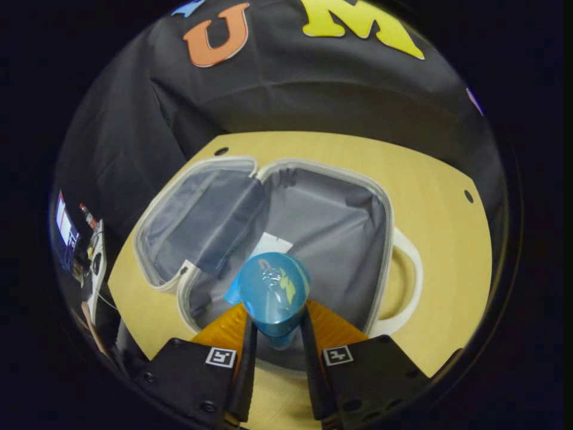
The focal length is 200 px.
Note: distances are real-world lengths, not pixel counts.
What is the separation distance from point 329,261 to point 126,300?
1.318ft

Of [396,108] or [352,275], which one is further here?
[396,108]

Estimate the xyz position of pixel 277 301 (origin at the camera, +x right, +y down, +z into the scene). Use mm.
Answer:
(-4, 45, 83)

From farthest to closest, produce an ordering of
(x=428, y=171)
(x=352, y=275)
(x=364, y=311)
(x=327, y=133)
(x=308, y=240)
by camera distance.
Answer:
1. (x=327, y=133)
2. (x=428, y=171)
3. (x=308, y=240)
4. (x=352, y=275)
5. (x=364, y=311)

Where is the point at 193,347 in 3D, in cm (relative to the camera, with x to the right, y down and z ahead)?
(-4.2, 6.8, 6.2)

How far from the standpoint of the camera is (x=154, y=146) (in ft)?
1.414

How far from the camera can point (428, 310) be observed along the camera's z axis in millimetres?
203

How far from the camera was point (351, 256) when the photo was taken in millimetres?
266

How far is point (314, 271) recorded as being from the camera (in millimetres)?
263

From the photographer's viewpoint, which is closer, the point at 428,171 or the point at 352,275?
the point at 352,275

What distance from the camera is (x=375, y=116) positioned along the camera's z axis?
468 millimetres

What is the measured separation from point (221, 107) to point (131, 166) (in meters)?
0.332

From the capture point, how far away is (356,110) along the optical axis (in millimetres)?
476

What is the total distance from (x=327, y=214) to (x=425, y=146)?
0.458 m

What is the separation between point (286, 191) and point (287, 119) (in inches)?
11.37

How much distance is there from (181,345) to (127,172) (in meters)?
0.626

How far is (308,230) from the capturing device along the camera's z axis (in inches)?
12.00

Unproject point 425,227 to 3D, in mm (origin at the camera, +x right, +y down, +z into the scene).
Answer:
(260, 19, 297)

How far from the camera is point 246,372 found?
0.056 metres

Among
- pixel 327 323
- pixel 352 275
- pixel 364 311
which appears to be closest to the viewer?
pixel 327 323

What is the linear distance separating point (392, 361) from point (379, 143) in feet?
1.901

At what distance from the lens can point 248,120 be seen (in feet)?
1.531
